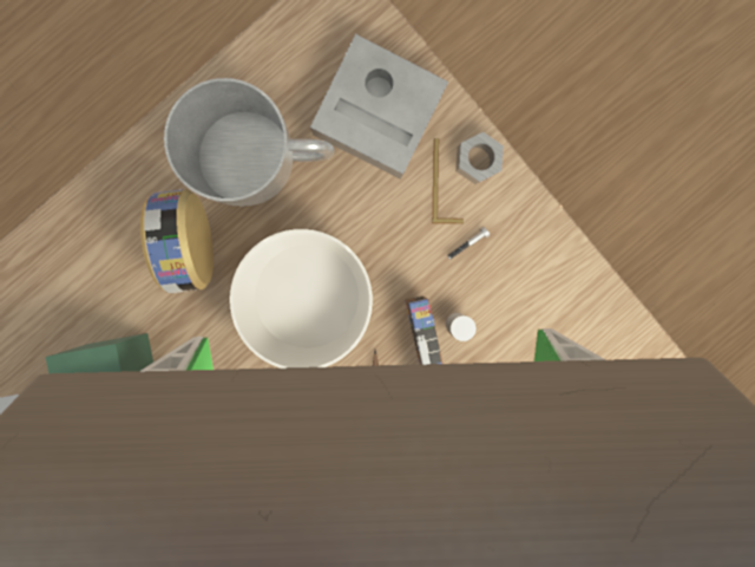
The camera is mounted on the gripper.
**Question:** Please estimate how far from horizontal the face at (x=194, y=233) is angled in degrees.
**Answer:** 90

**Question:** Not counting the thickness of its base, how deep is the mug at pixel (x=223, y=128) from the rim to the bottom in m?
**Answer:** 0.076

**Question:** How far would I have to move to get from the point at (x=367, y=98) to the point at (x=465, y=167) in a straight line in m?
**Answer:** 0.105

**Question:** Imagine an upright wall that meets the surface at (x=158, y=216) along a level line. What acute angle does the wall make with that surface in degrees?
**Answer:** 64

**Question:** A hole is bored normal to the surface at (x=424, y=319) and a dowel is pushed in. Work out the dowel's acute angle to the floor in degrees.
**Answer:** 90

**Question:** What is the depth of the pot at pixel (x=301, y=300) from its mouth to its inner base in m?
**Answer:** 0.052

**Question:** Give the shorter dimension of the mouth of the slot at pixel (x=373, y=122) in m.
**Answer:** 0.012

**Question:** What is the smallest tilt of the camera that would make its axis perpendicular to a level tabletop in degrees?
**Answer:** 3

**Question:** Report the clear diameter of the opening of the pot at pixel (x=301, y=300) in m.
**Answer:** 0.113

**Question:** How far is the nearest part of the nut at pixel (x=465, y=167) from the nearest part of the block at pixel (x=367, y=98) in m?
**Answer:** 0.034

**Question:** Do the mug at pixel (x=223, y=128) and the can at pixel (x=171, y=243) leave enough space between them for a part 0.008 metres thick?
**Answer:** no

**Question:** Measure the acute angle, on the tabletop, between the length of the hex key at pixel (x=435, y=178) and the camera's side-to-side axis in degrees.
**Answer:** 89

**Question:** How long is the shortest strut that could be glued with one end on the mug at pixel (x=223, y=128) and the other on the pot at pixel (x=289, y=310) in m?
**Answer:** 0.033

